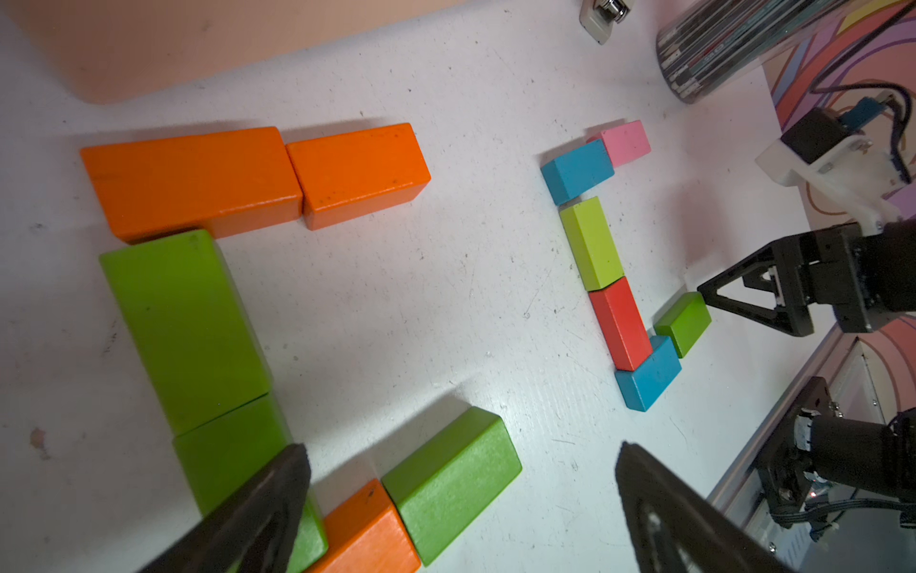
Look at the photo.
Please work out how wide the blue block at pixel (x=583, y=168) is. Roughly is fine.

0.03 m

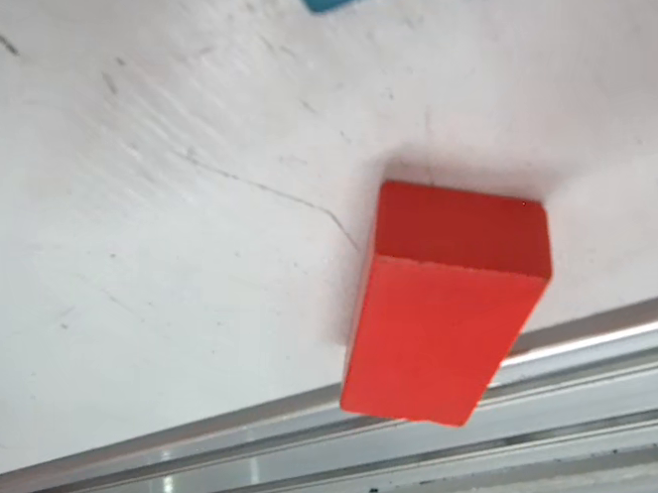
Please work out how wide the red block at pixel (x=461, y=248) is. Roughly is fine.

0.03 m

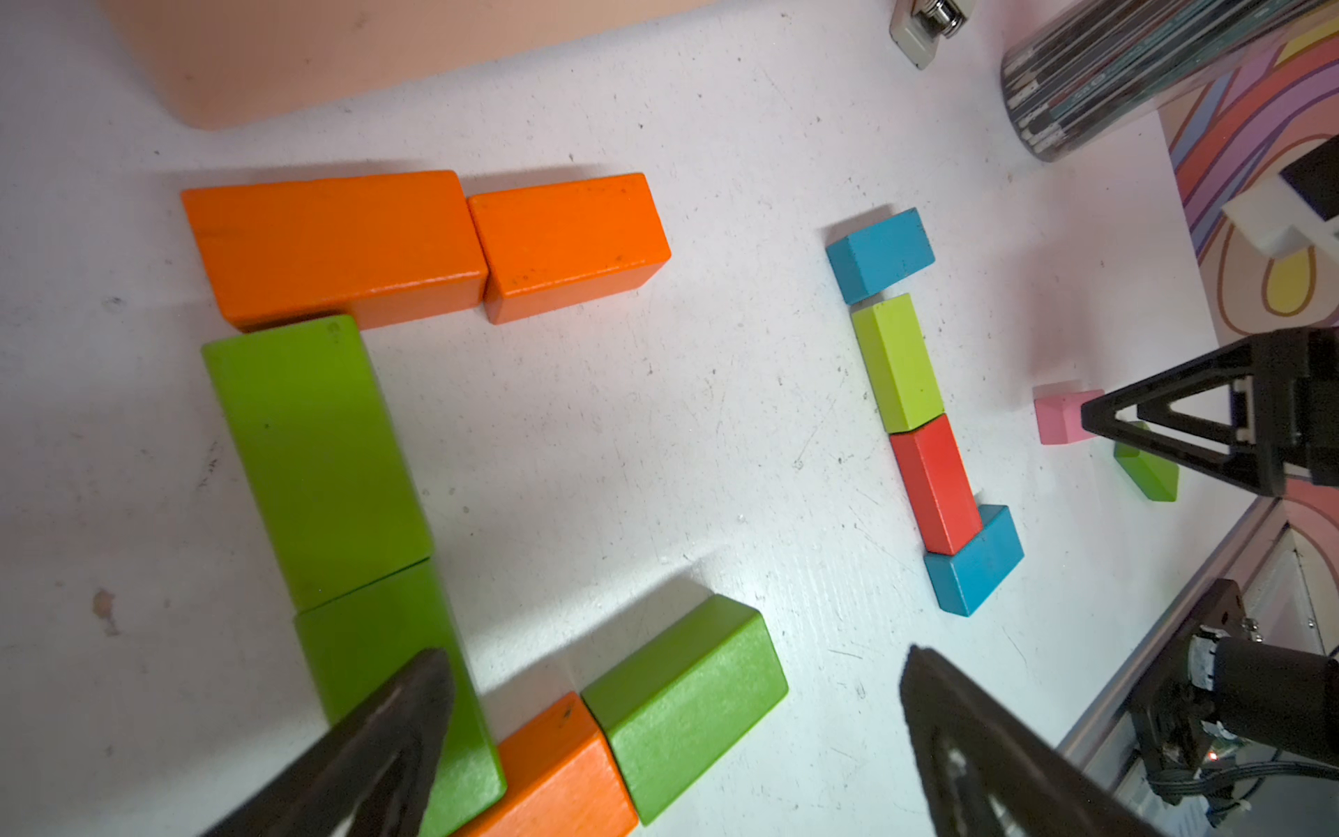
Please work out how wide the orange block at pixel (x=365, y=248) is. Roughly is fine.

0.03 m

